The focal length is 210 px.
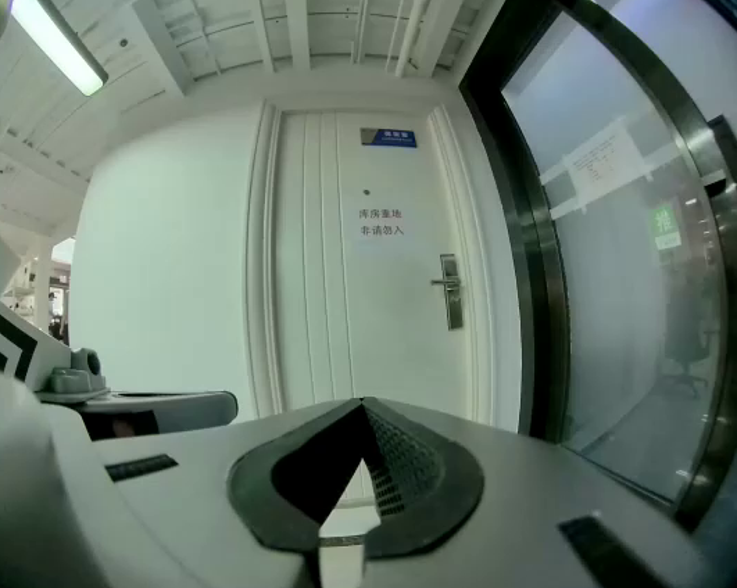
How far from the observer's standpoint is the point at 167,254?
69.9 centimetres

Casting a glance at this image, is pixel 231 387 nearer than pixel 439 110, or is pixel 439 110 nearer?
pixel 231 387

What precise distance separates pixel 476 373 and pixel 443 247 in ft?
1.912

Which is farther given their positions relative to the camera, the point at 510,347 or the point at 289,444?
the point at 510,347

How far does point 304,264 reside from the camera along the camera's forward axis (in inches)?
32.47

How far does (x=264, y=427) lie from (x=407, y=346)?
0.822 m

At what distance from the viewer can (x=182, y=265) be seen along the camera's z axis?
2.319 feet

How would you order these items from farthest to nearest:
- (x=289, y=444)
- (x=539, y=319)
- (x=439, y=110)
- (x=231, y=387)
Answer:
(x=439, y=110) > (x=539, y=319) > (x=231, y=387) > (x=289, y=444)

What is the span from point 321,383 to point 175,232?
928mm

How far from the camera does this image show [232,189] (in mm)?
759

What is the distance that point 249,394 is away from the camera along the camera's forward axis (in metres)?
0.702

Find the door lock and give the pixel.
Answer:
(450, 297)

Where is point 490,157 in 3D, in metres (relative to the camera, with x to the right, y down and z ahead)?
(0.671, -0.747, 0.943)

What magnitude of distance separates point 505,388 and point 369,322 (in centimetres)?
73.6

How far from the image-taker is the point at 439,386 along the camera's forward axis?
0.850 meters

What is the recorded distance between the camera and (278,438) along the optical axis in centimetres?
6.3

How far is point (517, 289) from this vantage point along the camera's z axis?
0.905m

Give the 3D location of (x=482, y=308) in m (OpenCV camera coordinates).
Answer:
(0.499, 0.063, 0.858)
